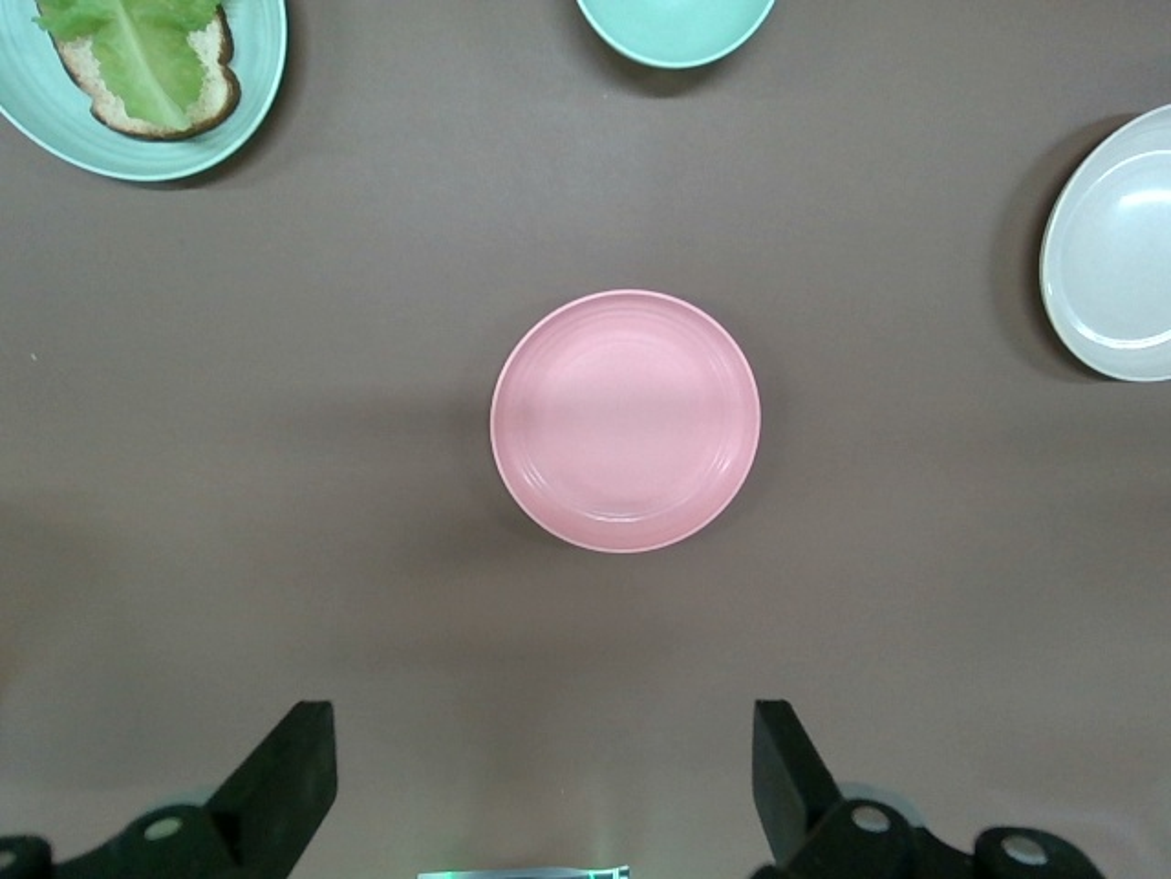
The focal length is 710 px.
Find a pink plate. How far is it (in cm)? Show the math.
Position in the image: (624, 403)
Endpoints: (491, 421), (758, 421)
Size in the image = 758 - 491 = 267 px
Actual size ≈ 19.7 cm
Distance from the camera = focal length · actual size / size in the image = 710 · 19.7 / 267 = 52.4 cm
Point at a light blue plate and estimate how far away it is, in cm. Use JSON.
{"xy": [42, 101], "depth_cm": 44.6}
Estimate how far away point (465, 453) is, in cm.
54.2
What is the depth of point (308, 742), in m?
0.14
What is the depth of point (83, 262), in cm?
48.7
